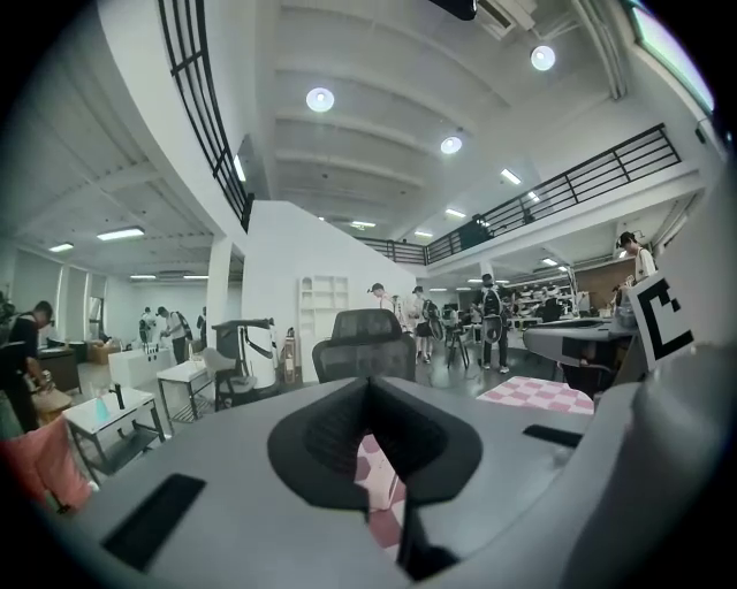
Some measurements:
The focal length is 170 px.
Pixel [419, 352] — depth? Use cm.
Pixel [419, 352] sits about 407.7 cm away.
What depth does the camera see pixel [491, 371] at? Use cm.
Roughly 266.4 cm from the viewpoint.
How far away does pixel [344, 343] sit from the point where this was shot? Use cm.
The depth is 83.5 cm.
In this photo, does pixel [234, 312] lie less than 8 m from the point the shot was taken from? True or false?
True
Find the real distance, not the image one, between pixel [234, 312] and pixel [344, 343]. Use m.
About 5.552 m apart.
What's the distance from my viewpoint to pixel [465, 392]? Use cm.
Maybe 206.9 cm.
